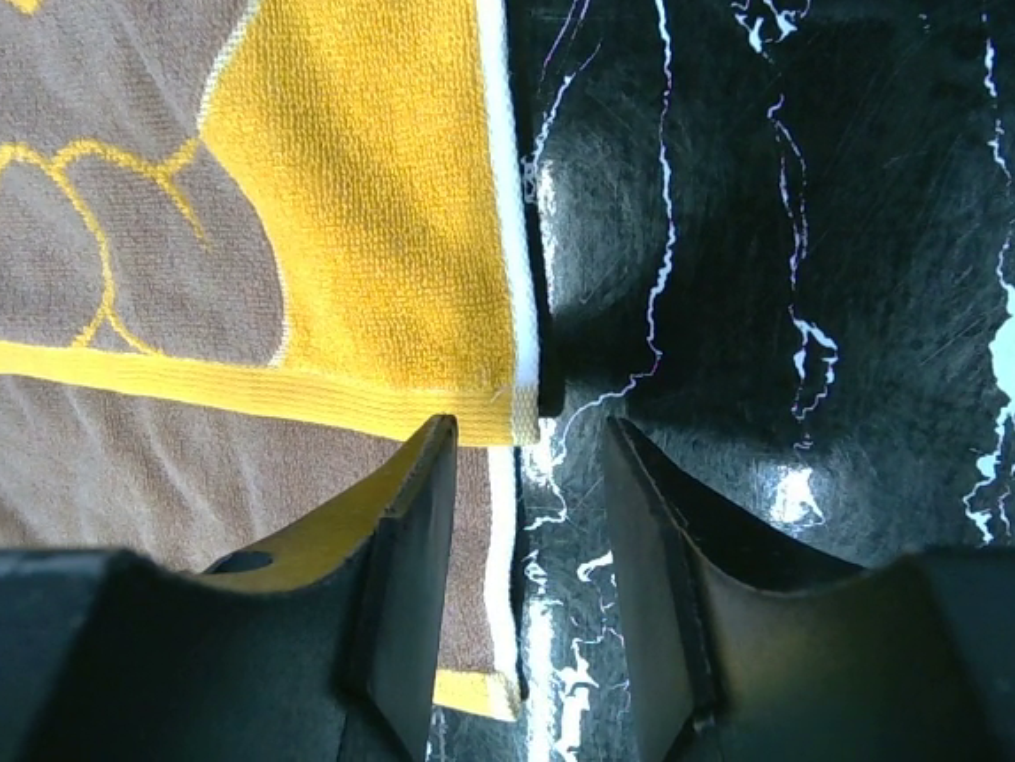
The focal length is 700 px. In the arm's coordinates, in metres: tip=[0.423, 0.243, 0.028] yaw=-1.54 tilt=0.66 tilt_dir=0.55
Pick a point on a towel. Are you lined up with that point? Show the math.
Towel: pixel (243, 185)
Spot straight below the gripper: (547, 414)
Offset right in the picture ≈ -0.073 m
Offset up in the picture ≈ 0.050 m
Picture right, in the arm's axes = (cos(yaw), sin(yaw)) = (cos(-1.54), sin(-1.54)) = (0.031, -1.000)
Picture up, in the arm's axes = (-sin(yaw), cos(yaw)) = (1.000, 0.031)
Move = offset right × picture right + offset up × picture up = -0.073 × (0.031, -1.000) + 0.050 × (1.000, 0.031) = (0.048, 0.075) m
Goal = tip + move = (0.423, 0.243) + (0.048, 0.075) = (0.471, 0.318) m
Distance to move = √(0.048² + 0.075²) = 0.089 m
Lined up (within 0.02 m)? 0.089 ≥ 0.02, so no
